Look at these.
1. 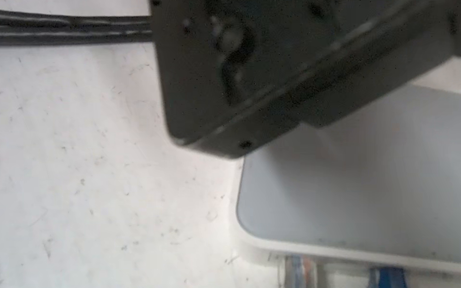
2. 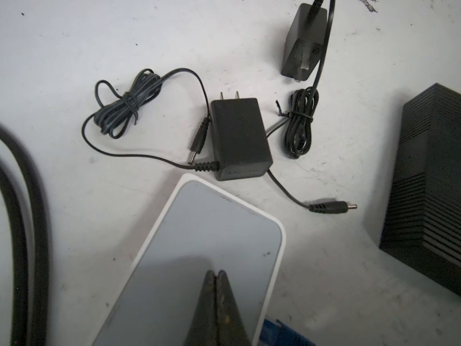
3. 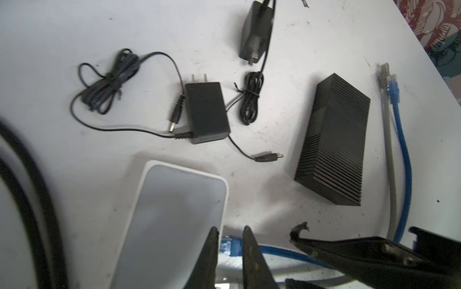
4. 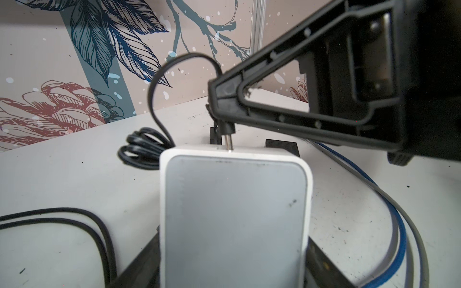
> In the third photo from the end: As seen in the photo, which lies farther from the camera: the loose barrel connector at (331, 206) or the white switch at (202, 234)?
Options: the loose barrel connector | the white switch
the loose barrel connector
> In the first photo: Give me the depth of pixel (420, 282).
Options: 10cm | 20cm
10cm
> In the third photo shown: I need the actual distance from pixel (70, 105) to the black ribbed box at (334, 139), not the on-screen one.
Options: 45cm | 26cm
26cm
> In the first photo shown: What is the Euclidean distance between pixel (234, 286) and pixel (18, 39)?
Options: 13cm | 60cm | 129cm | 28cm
13cm
